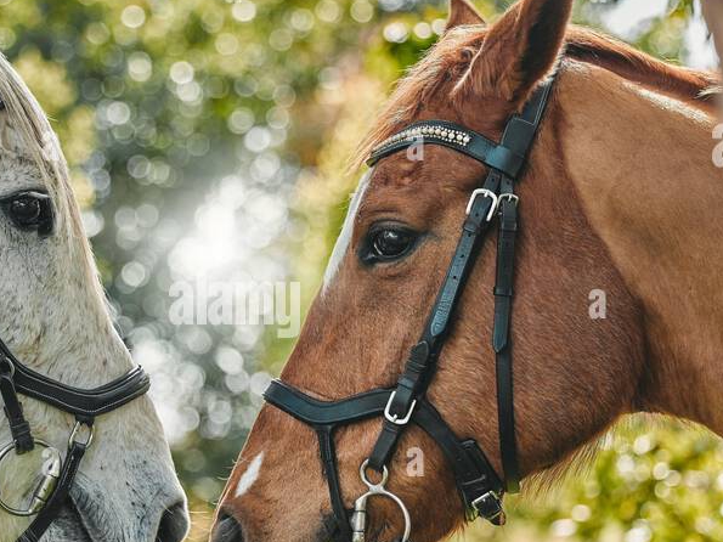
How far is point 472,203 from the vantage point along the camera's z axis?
2927 mm

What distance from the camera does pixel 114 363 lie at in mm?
2859

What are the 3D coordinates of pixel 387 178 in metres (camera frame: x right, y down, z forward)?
(0.06, -0.23, 3.05)

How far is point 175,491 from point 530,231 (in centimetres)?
106

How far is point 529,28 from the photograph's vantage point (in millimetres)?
2919

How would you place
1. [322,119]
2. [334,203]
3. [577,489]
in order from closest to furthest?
[577,489] < [334,203] < [322,119]

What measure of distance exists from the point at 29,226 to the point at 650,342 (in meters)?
1.50

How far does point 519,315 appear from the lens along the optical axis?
2903mm

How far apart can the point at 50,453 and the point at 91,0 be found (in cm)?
2046

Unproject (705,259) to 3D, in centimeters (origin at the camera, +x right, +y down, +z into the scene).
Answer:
(77, -2, 278)

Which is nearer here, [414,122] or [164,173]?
[414,122]

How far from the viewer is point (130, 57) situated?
22.9 meters

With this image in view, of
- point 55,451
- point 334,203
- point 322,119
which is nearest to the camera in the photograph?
point 55,451

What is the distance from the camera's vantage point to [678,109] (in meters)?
2.92

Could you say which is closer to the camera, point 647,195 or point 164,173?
point 647,195

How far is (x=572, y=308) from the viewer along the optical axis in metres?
2.89

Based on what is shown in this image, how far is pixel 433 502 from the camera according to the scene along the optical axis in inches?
116

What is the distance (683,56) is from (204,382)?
50.1 ft

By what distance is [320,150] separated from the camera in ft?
85.5

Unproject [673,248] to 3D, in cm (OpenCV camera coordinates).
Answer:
(71, -5, 281)

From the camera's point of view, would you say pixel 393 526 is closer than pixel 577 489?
Yes

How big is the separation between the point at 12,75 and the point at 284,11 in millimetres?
14405

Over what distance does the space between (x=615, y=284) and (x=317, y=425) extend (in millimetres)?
787
